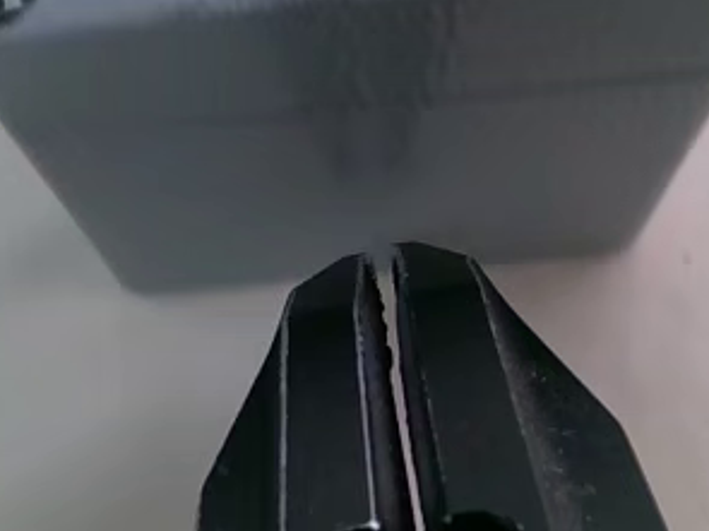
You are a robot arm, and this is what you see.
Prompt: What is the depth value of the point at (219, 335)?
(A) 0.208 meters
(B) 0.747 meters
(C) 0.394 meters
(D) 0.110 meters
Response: D

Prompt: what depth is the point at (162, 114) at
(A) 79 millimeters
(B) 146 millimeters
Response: A

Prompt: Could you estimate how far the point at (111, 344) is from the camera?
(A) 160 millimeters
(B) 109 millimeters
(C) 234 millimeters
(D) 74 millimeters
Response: B

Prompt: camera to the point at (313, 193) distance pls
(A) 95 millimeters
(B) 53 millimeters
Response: A

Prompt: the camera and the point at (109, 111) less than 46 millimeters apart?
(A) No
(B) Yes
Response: A

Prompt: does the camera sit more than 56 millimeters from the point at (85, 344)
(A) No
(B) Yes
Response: B

